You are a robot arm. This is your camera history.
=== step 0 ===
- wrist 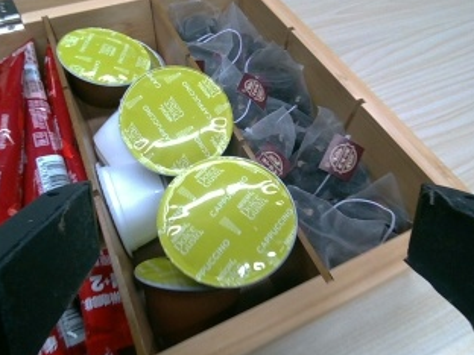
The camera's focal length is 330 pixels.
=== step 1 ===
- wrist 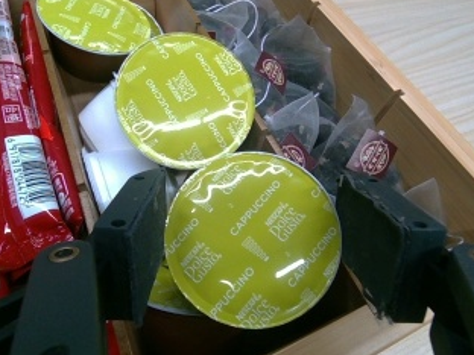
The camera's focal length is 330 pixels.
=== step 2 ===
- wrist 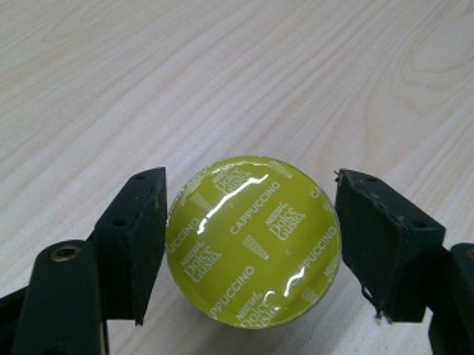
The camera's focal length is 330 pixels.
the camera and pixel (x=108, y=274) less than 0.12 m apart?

yes

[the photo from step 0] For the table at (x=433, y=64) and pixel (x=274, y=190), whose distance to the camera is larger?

The farther one is the table at (x=433, y=64).

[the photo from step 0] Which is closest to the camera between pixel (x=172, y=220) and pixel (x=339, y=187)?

The nearer one is pixel (x=172, y=220).

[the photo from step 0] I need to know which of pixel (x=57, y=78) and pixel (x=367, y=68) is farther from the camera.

The farther one is pixel (x=367, y=68).

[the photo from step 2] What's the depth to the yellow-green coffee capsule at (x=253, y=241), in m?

Its depth is about 0.084 m.

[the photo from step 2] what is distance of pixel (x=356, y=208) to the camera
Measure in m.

It's about 0.089 m away.

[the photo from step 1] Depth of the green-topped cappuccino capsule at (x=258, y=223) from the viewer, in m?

Somewhere near 0.085 m.

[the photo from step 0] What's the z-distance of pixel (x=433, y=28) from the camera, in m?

0.351 m or so.

